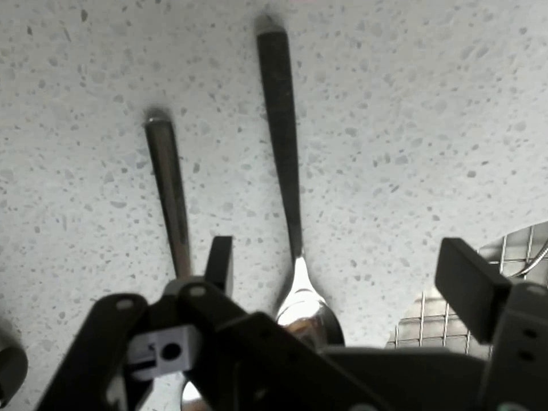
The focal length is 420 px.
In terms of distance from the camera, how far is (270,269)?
0.619ft

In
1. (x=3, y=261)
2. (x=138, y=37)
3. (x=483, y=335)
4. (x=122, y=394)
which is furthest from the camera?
(x=3, y=261)

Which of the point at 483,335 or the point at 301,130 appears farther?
the point at 301,130

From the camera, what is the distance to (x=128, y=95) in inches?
6.41

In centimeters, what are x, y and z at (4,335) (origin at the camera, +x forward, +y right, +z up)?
(18.8, -12.5, -6.0)

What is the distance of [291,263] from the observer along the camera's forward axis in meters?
0.18

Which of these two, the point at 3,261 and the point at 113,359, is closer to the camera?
the point at 113,359

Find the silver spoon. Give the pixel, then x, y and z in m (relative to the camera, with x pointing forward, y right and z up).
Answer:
(289,177), at (0.172, 0.006, 0.012)

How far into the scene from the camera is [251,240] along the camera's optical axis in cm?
18.4

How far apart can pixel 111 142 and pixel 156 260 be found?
0.178 feet

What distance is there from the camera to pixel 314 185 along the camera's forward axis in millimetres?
179

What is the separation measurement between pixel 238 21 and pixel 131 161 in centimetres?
7.0

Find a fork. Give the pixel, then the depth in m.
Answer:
(172, 188), 0.171 m

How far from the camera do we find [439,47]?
0.550 feet

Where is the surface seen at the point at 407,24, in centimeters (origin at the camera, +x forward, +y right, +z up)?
(16.4, 5.1, 7.0)

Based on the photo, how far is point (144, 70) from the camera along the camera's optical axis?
0.528 ft

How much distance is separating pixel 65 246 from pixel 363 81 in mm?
143

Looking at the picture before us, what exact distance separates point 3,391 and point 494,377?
0.607 feet

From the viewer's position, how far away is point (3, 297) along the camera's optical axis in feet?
0.60
